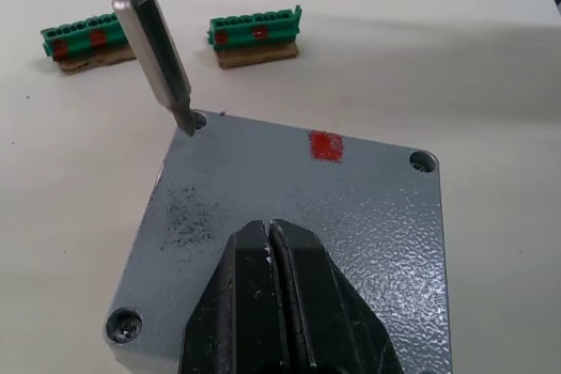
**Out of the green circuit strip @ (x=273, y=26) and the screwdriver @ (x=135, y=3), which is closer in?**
screwdriver

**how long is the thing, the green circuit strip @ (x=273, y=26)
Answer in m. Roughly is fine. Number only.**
0.04

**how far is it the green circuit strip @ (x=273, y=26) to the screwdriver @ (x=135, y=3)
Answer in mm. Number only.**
138

